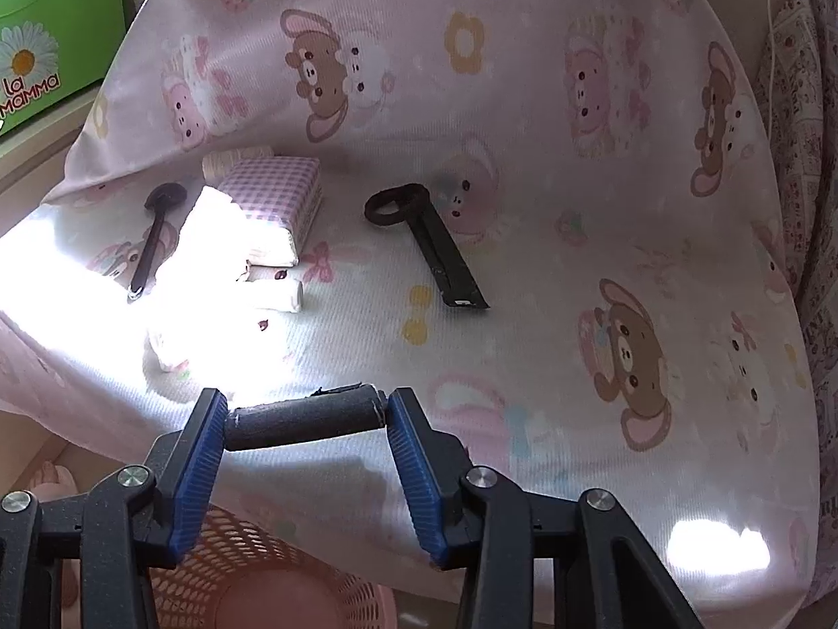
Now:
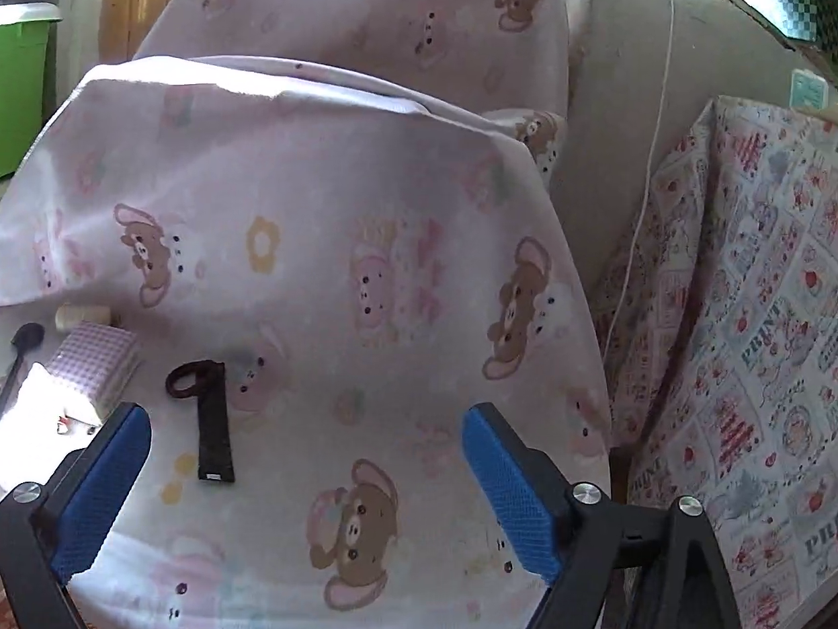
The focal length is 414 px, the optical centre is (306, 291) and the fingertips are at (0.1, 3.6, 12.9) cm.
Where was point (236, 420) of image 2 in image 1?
[462, 244]
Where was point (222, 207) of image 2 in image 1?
[412, 5]
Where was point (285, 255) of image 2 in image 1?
[492, 53]
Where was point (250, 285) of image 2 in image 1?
[453, 92]
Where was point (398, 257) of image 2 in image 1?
[610, 52]
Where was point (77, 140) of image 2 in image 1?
out of view
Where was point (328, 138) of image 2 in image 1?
out of view
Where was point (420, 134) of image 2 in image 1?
out of view
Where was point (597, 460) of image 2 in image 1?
[785, 297]
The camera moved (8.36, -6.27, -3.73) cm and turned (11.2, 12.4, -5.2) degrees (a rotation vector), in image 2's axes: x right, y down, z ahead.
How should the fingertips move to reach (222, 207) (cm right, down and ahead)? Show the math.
Match in image 1: (412, 5)
Lens distortion: too large to triangulate
Estimated depth ~ 26.1 cm
Right of the camera ~ -5.5 cm
Down from the camera ~ -5.4 cm
From the fingertips = (right, down, depth) - fingertips = (-5.5, -5.4, 26.1) - (0.1, 3.6, 12.9) = (-5.6, -9.0, 13.2) cm
Between the fingers? no
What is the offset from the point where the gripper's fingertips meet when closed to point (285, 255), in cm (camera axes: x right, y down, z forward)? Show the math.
Match in image 1: (492, 53)
Lens distortion: too large to triangulate
Estimated depth ~ 26.5 cm
Right of the camera = (x - centre x) * depth / focal length = (285 - 306) * 26.5 / 414 = -1.3 cm
Down from the camera = (y - centre y) * depth / focal length = (255 - 291) * 26.5 / 414 = -2.3 cm
From the fingertips = (right, down, depth) - fingertips = (-1.3, -2.3, 26.5) - (0.1, 3.6, 12.9) = (-1.4, -5.9, 13.6) cm
Between the fingers? no
